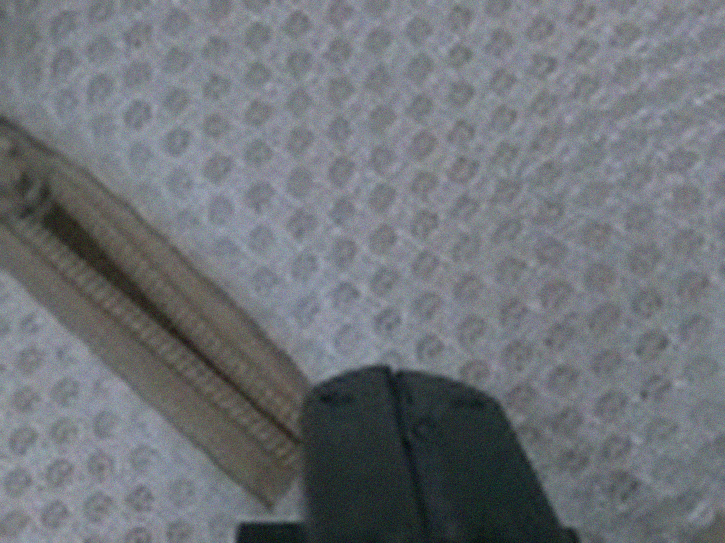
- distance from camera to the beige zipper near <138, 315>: 0.117 metres
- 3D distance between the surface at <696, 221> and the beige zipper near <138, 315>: 0.056 metres
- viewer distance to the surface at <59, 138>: 0.123 metres
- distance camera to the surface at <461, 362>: 0.108 metres
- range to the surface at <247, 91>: 0.123 metres
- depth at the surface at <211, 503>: 0.107 metres
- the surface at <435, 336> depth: 0.110 metres
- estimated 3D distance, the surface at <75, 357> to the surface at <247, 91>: 0.034 metres
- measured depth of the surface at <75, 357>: 0.117 metres
